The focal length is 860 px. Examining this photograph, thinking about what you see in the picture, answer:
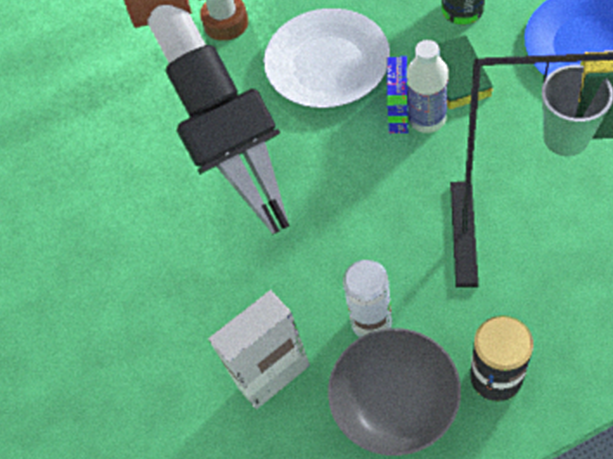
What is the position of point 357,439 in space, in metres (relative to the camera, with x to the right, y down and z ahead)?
(0.060, 0.248, 1.001)

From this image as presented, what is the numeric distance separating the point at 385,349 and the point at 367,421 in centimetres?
9.2

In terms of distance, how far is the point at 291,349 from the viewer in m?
1.02

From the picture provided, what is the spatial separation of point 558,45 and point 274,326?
66.5 cm

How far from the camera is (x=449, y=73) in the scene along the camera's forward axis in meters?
1.26

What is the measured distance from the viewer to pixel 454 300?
3.643 ft

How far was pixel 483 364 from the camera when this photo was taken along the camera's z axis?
3.113 ft

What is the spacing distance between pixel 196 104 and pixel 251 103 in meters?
0.06

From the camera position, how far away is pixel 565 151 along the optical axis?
2.959ft

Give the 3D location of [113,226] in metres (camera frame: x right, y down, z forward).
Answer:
(-0.272, -0.004, 1.233)

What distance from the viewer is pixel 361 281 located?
3.257 feet

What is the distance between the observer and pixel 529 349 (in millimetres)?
939

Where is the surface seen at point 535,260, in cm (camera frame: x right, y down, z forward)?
(30.6, 4.2, 112.3)

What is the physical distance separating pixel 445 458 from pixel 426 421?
0.160 ft

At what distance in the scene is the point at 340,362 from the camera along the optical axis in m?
1.04

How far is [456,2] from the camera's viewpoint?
1.29 meters
